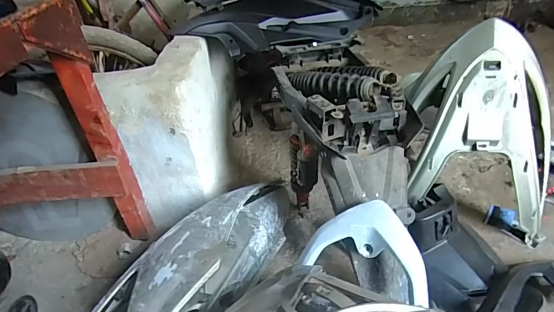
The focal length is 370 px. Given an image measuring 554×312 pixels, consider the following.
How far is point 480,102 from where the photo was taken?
0.82 metres

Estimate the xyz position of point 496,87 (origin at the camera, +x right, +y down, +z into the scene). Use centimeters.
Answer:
(46.4, -14.4, 80.9)

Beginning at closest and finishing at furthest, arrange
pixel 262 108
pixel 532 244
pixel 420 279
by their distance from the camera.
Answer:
pixel 420 279
pixel 532 244
pixel 262 108

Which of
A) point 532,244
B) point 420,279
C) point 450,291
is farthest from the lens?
point 532,244

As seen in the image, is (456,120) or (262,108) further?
(262,108)

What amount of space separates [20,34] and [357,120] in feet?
1.82

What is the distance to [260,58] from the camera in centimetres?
140.4

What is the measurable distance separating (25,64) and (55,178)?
0.26 m

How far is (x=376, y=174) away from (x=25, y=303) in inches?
32.76

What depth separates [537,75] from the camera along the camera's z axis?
81.2 cm

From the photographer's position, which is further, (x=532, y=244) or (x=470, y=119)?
(x=532, y=244)

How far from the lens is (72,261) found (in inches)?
38.63

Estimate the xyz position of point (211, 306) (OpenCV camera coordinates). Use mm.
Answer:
(-127, 292, 705)

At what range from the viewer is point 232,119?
1.37 meters

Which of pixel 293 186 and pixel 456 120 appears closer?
pixel 456 120

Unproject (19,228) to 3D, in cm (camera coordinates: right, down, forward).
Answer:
(-72.4, 20.6, 101.4)

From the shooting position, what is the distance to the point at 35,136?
2.881 ft

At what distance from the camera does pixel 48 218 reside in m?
0.98

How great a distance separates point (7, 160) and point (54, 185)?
174 millimetres

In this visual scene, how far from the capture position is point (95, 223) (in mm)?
1004

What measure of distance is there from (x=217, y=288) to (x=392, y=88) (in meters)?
0.53

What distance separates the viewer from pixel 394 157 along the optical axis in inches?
29.61

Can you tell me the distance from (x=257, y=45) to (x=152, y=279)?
588 mm
